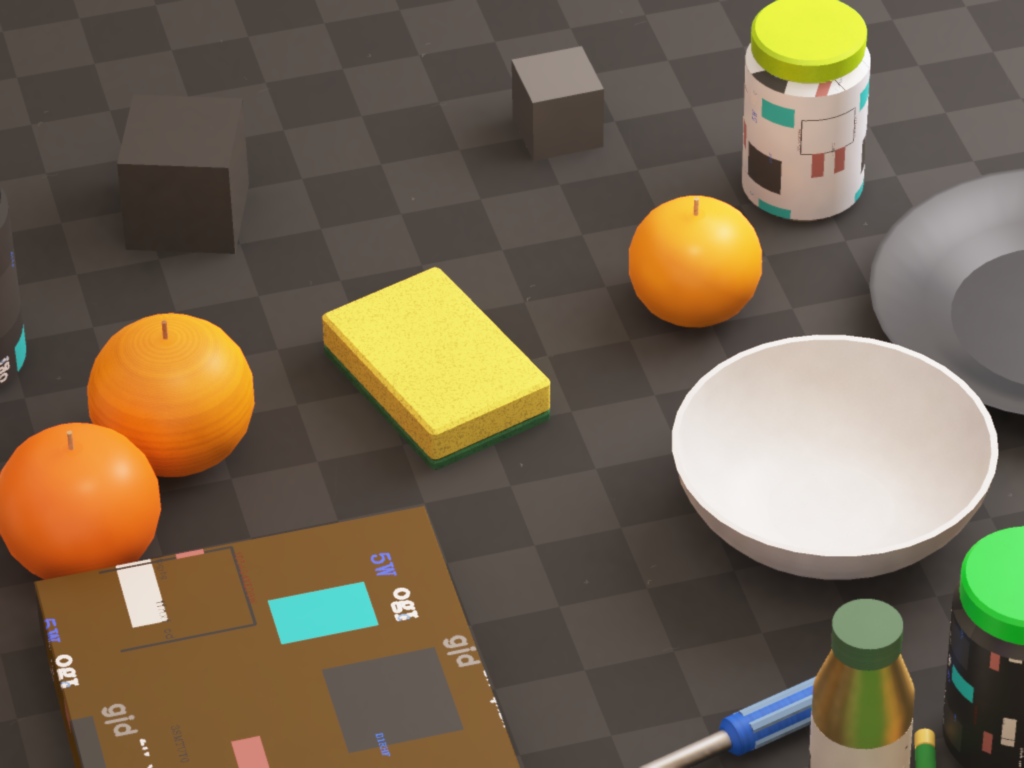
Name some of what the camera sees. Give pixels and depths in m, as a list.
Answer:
- sponge (436, 368): 2.029 m
- cube (557, 103): 2.170 m

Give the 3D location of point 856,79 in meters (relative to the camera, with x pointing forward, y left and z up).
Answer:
(2.096, -0.175, 0.155)

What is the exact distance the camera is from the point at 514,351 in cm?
203.8

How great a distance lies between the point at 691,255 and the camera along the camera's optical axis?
6.714ft

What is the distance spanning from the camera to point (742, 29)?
227.4 cm

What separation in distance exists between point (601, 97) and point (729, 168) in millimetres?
78

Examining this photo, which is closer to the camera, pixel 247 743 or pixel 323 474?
pixel 247 743

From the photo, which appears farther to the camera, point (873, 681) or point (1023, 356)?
point (1023, 356)

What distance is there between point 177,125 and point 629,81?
10.44 inches

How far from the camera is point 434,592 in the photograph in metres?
1.903

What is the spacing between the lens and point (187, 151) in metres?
2.109

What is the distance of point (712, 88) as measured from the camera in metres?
2.235

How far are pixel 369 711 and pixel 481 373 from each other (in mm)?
240

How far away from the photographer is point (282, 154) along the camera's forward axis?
2.198 metres

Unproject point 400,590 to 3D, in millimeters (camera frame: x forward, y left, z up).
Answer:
(1904, 52, -96)

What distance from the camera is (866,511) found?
1982 millimetres

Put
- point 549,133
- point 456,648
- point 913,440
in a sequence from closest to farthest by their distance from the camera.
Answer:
point 456,648
point 913,440
point 549,133

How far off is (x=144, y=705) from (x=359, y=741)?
0.329ft
